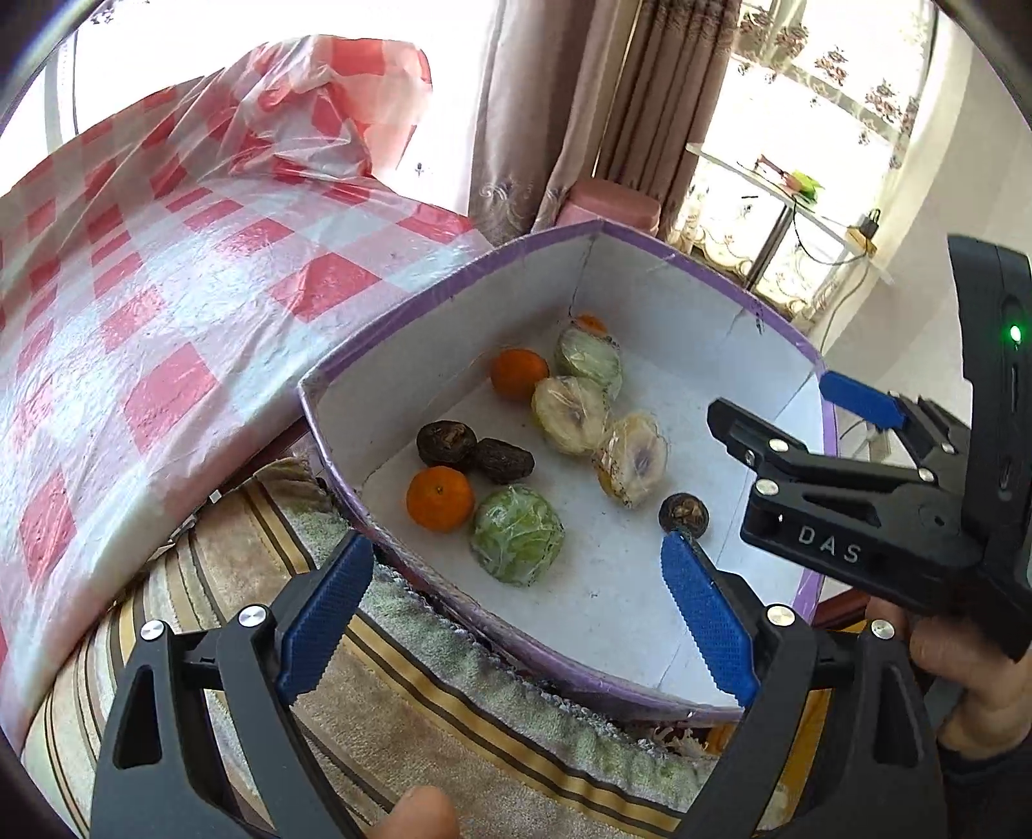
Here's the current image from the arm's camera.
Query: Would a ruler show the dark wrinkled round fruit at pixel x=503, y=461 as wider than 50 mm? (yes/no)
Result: no
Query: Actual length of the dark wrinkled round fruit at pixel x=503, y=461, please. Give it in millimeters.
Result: 38 mm
